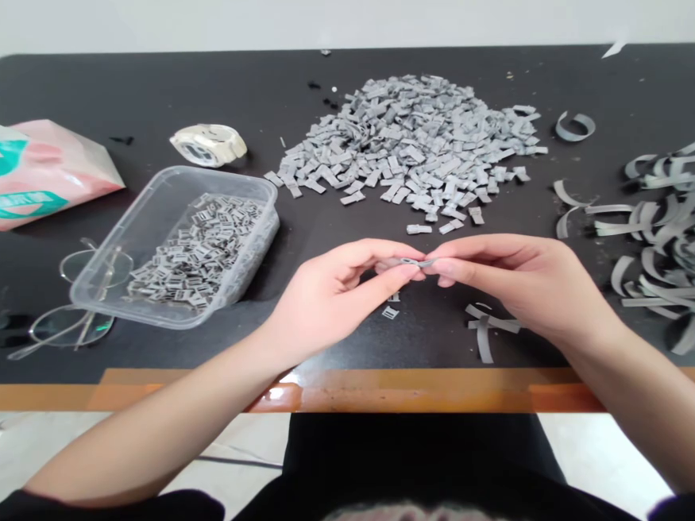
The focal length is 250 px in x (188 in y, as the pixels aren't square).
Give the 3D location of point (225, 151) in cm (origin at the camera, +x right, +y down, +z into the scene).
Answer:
(-13.1, -15.9, 29.0)

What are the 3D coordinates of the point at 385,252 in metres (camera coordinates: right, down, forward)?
(0.026, -0.007, 0.160)

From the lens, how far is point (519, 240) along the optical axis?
13.8 cm

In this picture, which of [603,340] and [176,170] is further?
[176,170]

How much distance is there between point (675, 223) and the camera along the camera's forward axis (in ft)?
0.685

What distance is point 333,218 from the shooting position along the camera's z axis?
280 mm

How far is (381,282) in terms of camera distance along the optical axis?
0.153 meters

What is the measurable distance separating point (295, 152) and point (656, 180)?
41.0 centimetres

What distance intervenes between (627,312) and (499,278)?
199 millimetres

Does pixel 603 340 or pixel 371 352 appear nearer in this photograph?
pixel 603 340

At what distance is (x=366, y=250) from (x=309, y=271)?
1.53 inches

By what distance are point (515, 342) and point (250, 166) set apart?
0.394 metres

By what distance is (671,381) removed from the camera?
12.4 centimetres

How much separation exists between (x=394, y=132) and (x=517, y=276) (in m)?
0.250

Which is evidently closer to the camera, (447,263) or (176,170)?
(447,263)

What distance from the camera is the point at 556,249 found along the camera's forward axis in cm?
13.2

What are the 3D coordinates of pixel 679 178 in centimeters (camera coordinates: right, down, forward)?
(36.2, -11.8, 21.7)

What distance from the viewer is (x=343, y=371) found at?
0.232 m

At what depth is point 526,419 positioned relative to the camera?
1.012 feet

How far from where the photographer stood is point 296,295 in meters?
0.157

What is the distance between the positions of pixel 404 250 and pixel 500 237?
6.1 centimetres
